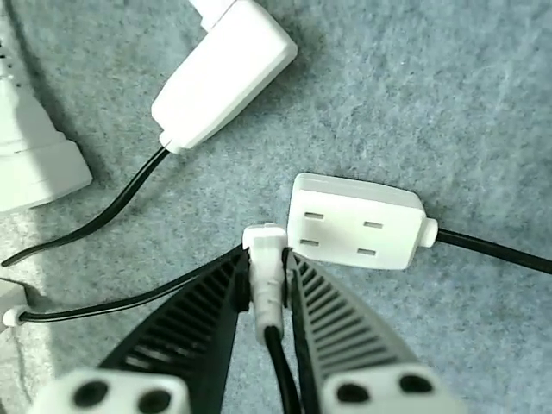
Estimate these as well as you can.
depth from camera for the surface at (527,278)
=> Looks like 0.160 metres.
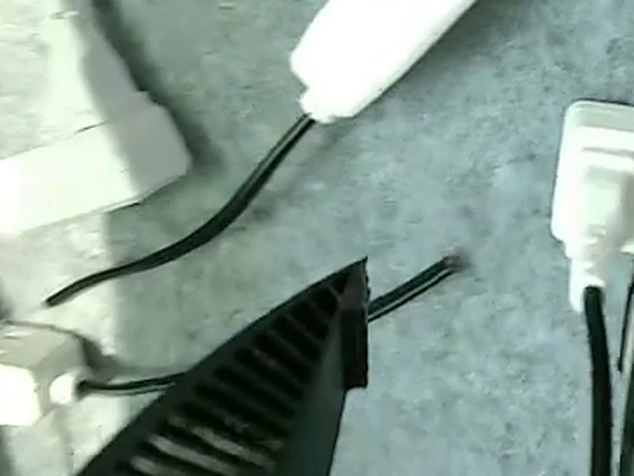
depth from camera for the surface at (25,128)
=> Looks like 0.234 metres.
